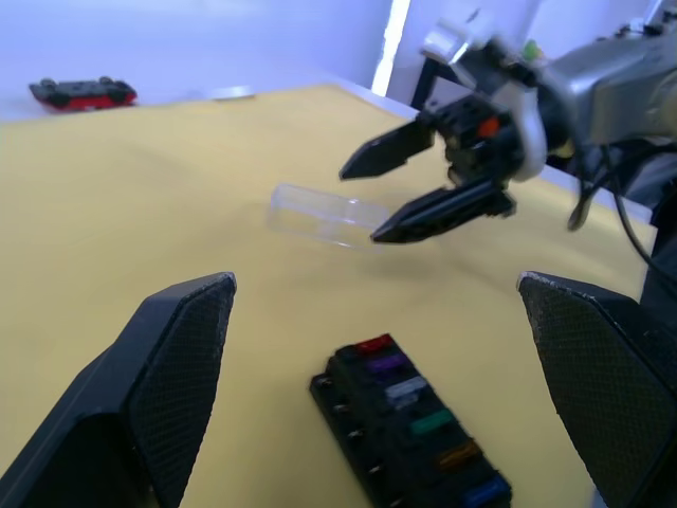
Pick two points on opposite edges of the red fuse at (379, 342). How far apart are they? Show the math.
True span: about 1.8 cm
Opposite edges: (358, 350), (391, 339)
Span in pixels = sqrt((391 - 358)^2 + (350 - 339)^2) = 35 px
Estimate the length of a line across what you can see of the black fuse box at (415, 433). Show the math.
True span: about 4.9 cm
Opposite edges: (359, 479), (447, 409)
Span in pixels = sqrt((447 - 359)^2 + (479 - 409)^2) = 112 px
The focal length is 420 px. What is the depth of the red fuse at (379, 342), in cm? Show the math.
Depth = focal length * true span / span in pixels = 420 * 1.8 / 35 = 21.6 cm
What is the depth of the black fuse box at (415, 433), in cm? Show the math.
Depth = focal length * true span / span in pixels = 420 * 4.9 / 112 = 18.4 cm
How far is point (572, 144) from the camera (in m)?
0.275
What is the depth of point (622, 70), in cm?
26.0
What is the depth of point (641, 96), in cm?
25.8
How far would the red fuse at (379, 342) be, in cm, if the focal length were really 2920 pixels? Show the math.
Depth = focal length * true span / span in pixels = 2920 * 1.8 / 35 = 150.2 cm
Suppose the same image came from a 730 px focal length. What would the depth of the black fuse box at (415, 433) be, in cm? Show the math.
Depth = focal length * true span / span in pixels = 730 * 4.9 / 112 = 31.9 cm
